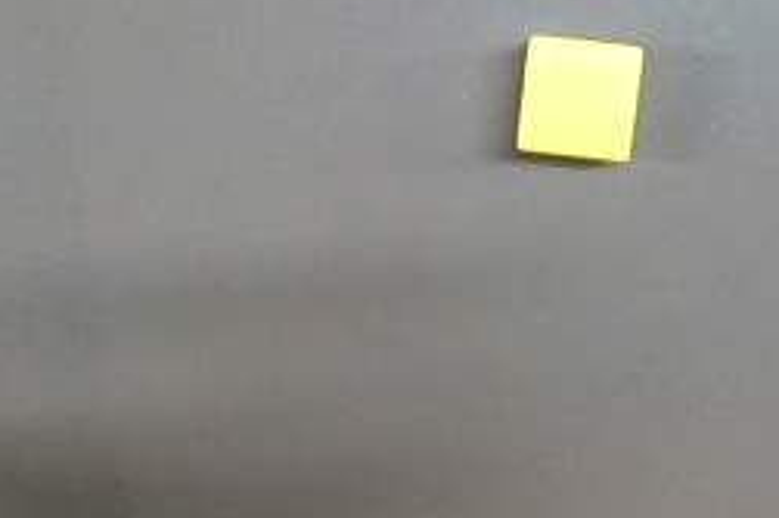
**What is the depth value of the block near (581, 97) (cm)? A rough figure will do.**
Approximately 53 cm.

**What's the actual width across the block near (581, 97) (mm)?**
52 mm wide.

